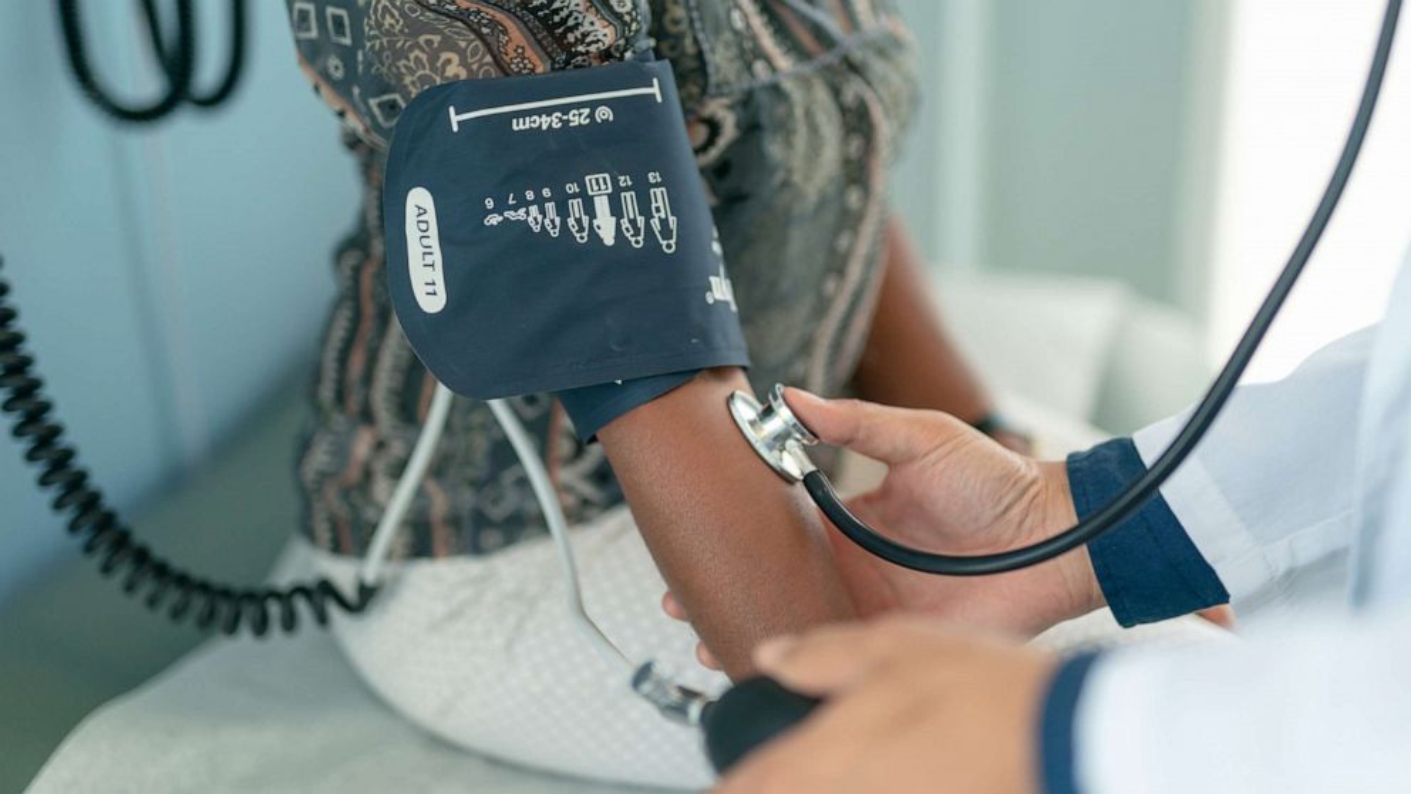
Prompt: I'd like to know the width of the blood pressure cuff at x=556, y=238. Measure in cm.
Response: 16.3 cm

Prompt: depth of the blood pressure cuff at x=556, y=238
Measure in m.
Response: 0.936 m

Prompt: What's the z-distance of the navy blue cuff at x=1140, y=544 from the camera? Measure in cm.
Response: 101.4 cm

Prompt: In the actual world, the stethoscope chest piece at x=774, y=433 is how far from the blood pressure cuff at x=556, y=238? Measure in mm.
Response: 138 mm

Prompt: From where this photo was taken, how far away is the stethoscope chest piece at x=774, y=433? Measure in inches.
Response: 38.5 in

